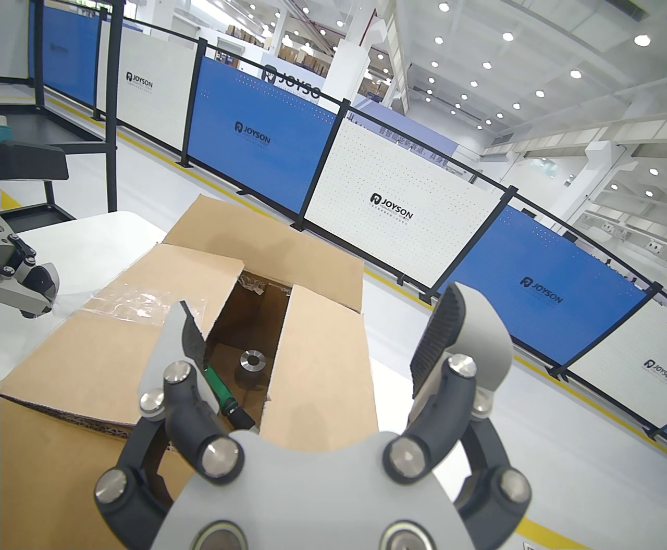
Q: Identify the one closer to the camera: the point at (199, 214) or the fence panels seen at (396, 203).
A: The point at (199, 214)
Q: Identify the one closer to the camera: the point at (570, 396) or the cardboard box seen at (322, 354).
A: The cardboard box seen at (322, 354)
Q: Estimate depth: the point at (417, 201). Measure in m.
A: 2.195 m
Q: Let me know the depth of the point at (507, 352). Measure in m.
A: 0.080 m
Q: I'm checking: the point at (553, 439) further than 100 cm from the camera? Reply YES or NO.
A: YES
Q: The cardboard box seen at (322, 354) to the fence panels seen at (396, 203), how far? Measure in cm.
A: 220.2 cm
